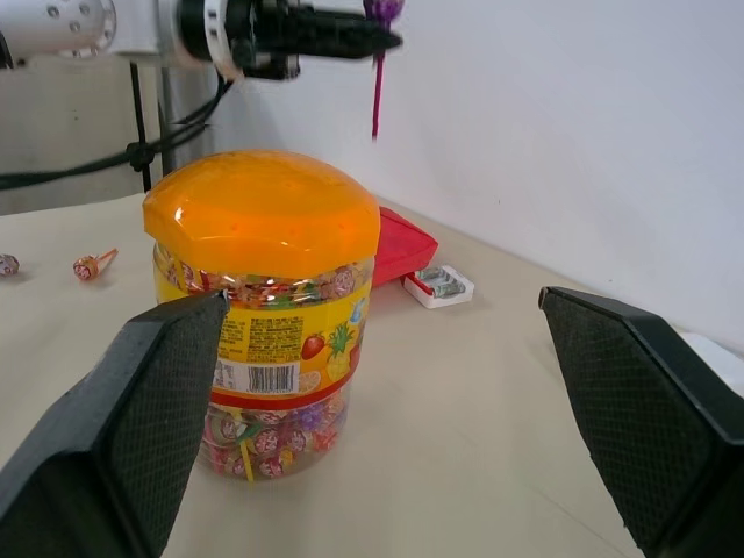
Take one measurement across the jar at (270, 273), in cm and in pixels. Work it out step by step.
Actual size ≈ 23.0 cm
Edge pixels: (250, 151), (304, 467)
Size in pixels = √((304 − 250)² + (467 − 151)²) = 321 px
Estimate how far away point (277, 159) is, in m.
0.286
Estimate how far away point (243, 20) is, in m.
0.287
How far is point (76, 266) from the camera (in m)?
0.524
